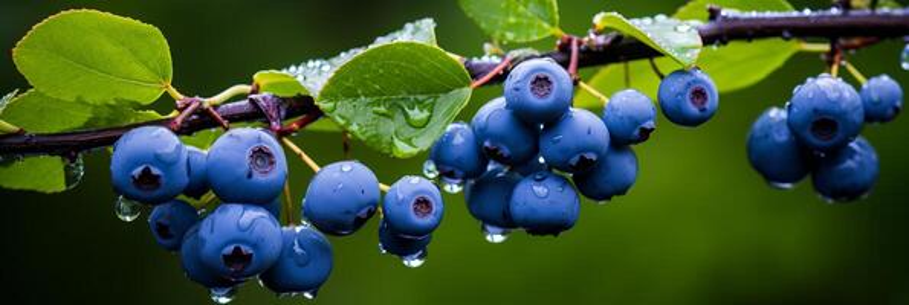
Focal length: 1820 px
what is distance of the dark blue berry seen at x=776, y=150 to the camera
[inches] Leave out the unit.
13.2
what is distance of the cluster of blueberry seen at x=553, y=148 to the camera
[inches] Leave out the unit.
11.5
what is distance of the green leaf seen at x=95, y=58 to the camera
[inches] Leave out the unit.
11.6
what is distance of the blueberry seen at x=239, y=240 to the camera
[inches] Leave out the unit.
11.1
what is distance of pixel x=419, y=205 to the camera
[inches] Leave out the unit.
11.6
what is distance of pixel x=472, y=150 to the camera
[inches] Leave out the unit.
11.9
